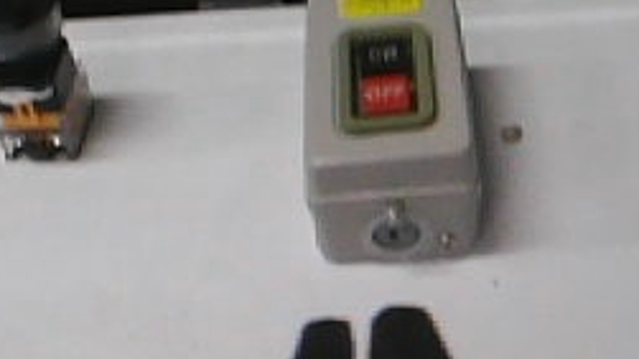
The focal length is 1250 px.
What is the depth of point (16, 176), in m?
0.485
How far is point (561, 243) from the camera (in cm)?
43.7
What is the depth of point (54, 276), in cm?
44.4
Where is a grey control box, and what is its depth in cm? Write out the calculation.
Location: (390, 146)
Edge pixels: (306, 127), (471, 113)
Apparent size = √((471 - 306)² + (127 - 113)²) = 166 px
Real size ≈ 5.5 cm
Distance from the camera = focal length × real size / apparent size = 1250 × 5.5 / 166 = 41.4 cm
